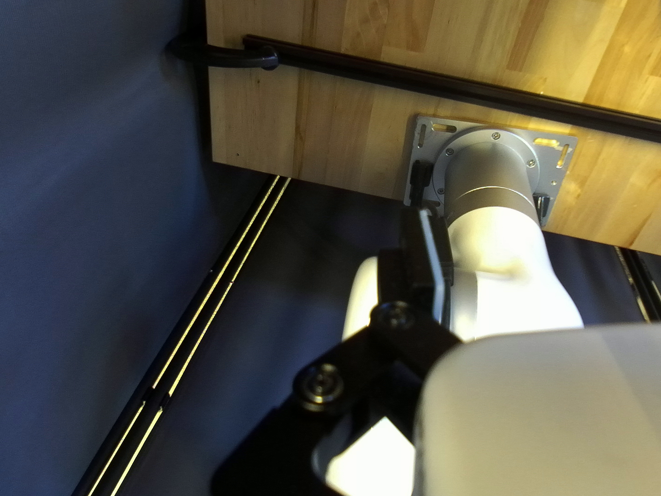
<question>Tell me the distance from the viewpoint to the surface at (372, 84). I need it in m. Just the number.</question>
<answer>0.54</answer>
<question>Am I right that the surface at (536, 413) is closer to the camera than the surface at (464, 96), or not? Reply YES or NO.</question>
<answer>YES</answer>
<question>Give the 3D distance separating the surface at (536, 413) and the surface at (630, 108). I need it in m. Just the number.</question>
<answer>0.55</answer>
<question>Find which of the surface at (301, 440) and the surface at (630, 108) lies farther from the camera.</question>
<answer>surface at (630, 108)</answer>
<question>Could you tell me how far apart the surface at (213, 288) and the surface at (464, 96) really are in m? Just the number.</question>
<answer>0.50</answer>
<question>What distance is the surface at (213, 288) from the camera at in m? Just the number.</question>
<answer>0.81</answer>
